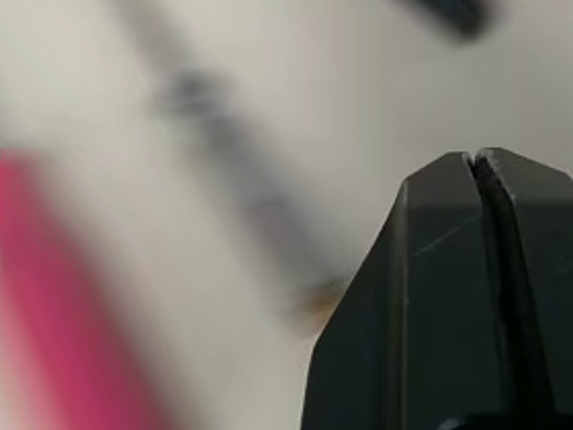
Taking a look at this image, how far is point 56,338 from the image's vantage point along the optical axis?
177 mm

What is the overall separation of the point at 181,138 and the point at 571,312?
0.487ft

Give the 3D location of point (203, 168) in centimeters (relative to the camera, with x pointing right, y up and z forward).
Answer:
(-2.0, 1.2, 20.0)

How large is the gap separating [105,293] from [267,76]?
6.4cm

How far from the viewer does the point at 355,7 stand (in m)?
0.208

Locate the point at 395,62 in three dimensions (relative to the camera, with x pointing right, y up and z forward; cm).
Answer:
(2.8, 3.9, 20.2)

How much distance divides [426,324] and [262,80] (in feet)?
0.485

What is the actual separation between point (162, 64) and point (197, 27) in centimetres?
1.3

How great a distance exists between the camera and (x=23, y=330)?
179 mm

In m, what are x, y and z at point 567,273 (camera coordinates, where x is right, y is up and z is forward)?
(0.024, -0.005, 0.068)

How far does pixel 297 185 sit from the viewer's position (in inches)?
7.73

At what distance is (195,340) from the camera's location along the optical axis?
190mm

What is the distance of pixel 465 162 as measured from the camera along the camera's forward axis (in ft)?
0.306

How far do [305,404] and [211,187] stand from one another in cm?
13.6

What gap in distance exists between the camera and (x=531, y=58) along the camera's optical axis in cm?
19.8

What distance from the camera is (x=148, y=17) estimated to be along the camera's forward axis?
214mm

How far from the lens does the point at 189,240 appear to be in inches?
7.72
